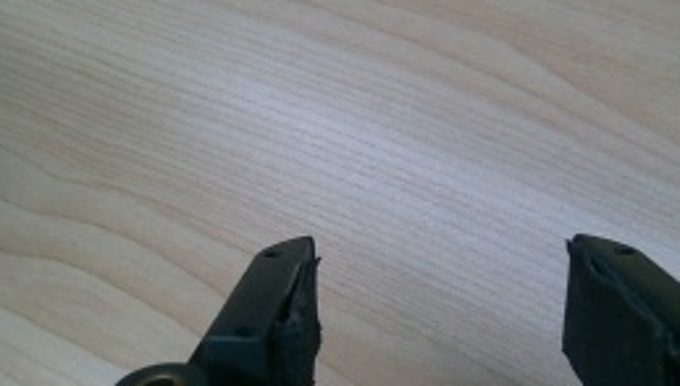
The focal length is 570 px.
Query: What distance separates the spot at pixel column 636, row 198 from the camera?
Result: 15.0 cm, roughly.
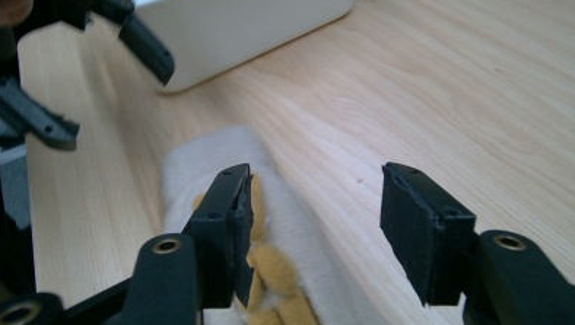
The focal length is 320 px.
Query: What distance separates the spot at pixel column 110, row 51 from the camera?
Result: 39.0 cm, roughly.
